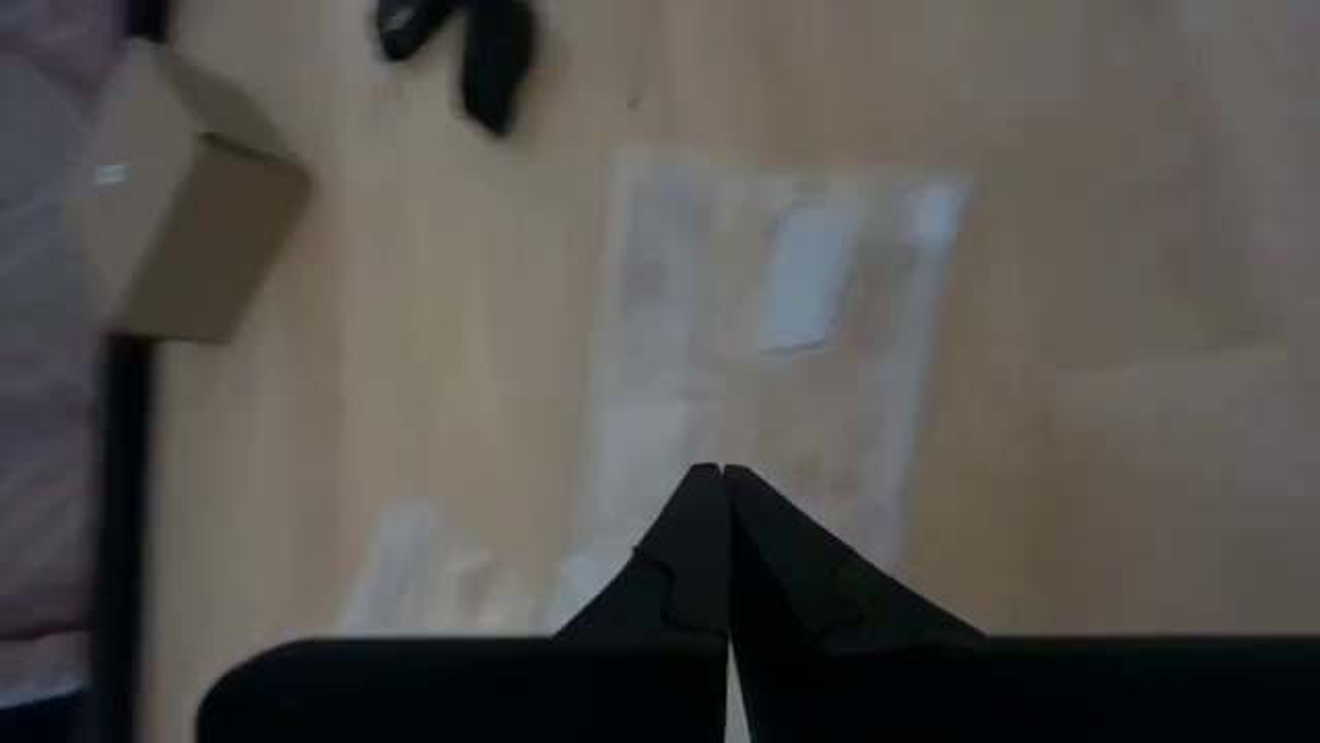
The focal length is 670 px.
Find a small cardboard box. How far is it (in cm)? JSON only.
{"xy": [190, 176], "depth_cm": 27.9}
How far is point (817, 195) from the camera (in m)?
0.193
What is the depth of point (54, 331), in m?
0.838
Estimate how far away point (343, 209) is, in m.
0.304
